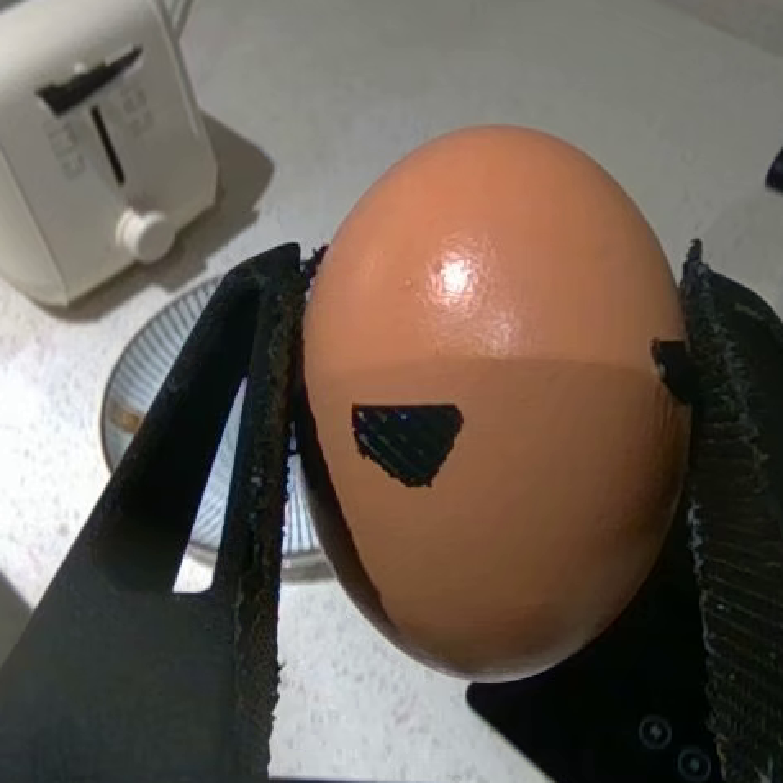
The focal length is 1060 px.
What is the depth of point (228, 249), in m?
0.627
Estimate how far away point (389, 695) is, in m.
0.452
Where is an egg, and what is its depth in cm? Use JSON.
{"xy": [497, 421], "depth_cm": 9.2}
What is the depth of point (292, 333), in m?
0.108
